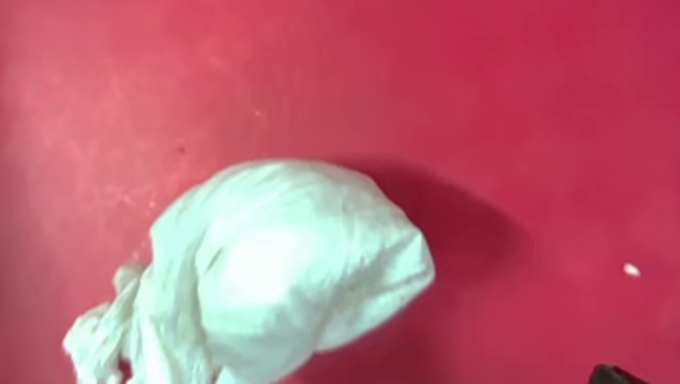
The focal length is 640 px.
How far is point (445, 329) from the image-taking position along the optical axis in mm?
137

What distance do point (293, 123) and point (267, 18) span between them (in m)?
0.026

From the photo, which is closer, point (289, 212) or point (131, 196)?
point (289, 212)

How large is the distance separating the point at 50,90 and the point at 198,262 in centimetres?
7.7

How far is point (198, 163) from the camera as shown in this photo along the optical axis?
0.150m

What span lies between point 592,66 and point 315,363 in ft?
0.277

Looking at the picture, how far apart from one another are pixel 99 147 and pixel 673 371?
0.133m

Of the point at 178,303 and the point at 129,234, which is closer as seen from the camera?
the point at 178,303

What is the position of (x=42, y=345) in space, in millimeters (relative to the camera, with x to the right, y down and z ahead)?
(-77, 40, 160)

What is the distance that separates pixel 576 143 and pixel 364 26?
0.164ft

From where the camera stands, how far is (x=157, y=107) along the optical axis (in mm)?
153

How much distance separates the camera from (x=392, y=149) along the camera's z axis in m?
0.140

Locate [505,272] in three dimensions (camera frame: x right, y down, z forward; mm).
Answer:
(33, 16, 135)

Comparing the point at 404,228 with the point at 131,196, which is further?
the point at 131,196

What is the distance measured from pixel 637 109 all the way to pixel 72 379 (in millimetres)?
143

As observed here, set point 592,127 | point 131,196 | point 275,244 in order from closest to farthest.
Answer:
point 275,244 < point 592,127 < point 131,196

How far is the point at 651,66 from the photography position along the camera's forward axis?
12.9 cm

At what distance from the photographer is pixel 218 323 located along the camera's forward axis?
11.6 cm

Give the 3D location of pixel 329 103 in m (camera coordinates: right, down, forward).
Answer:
(-0.003, -0.020, 0.143)

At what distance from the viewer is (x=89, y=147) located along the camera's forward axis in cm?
15.7

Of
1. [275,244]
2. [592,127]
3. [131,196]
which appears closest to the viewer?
[275,244]

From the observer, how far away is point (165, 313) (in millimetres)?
121

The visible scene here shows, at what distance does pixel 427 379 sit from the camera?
138 millimetres
